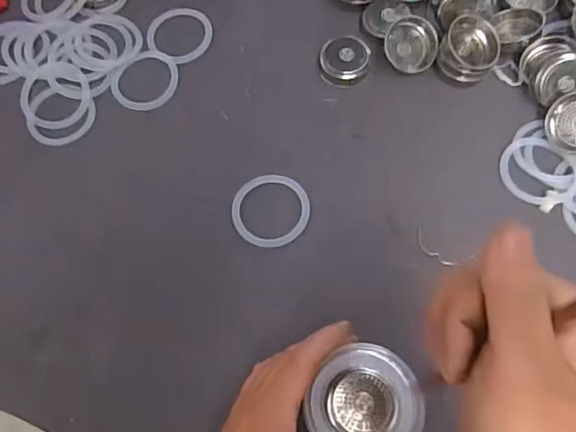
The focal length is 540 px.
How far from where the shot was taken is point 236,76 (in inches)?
17.99

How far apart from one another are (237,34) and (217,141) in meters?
0.11

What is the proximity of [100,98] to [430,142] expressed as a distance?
27.7cm

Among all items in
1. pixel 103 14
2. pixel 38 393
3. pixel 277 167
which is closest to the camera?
pixel 38 393

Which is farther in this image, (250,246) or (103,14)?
(103,14)

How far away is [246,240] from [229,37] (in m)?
0.19

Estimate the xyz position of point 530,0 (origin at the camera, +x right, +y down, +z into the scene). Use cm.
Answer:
(21.5, -19.2, 49.9)

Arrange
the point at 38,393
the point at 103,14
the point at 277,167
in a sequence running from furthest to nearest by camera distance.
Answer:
the point at 103,14 > the point at 277,167 > the point at 38,393

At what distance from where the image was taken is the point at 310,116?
0.45 meters

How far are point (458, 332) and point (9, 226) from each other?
0.34m

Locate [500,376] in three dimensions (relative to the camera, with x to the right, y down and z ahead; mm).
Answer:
(70, 53, 183)

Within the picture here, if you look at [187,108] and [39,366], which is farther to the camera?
[187,108]

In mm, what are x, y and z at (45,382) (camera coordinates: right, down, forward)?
(-163, 112, 352)

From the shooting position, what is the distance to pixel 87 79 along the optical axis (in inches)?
17.94

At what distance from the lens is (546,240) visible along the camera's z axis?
42.2 centimetres

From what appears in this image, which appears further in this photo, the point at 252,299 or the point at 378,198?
the point at 378,198

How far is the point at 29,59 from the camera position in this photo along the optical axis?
1.514 ft

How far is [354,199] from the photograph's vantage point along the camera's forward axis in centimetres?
42.4

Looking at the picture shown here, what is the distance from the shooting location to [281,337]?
384mm

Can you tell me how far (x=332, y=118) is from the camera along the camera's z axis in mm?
446

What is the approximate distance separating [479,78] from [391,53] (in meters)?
0.08

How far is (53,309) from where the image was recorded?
1.227 feet

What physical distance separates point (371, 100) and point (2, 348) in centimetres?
34.0
